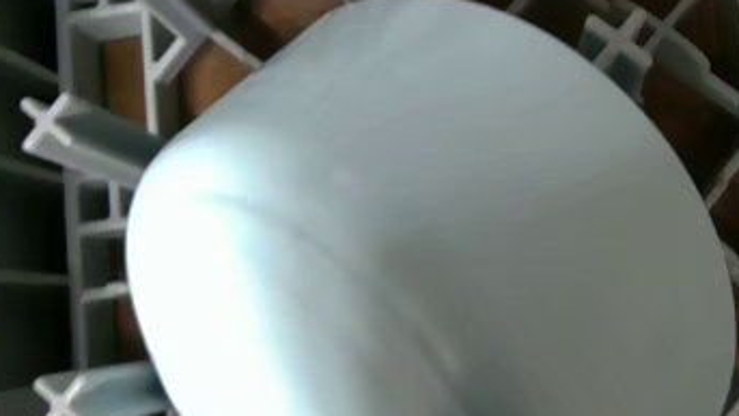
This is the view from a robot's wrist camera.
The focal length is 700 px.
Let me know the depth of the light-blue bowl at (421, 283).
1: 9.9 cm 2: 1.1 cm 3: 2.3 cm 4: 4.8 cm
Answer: 1
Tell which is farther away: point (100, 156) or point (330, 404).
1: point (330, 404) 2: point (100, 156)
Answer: 2
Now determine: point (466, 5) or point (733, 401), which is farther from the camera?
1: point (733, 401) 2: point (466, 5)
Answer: 1
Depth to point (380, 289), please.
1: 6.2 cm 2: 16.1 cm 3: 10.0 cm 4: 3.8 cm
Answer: 3
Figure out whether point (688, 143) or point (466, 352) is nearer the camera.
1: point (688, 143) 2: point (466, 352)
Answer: 2
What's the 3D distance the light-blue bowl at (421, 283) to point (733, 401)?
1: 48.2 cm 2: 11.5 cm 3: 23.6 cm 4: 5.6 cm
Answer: 2
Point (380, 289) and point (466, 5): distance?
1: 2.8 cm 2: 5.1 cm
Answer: 2
